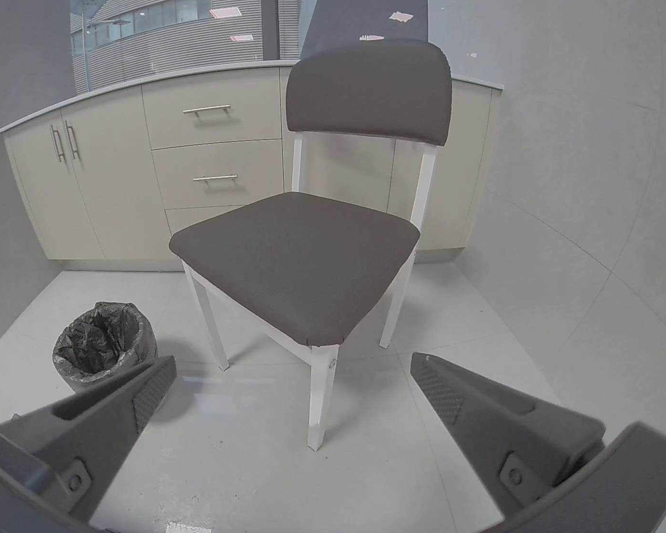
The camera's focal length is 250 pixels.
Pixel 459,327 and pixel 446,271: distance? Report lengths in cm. 34.1 cm
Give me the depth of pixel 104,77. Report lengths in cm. 74.5 cm
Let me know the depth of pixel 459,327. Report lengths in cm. 86.0 cm
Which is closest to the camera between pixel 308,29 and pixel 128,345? Pixel 128,345
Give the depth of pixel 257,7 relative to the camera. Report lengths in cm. 75.6 cm
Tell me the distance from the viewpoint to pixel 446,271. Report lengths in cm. 113.4 cm
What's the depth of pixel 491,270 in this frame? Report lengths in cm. 94.0 cm
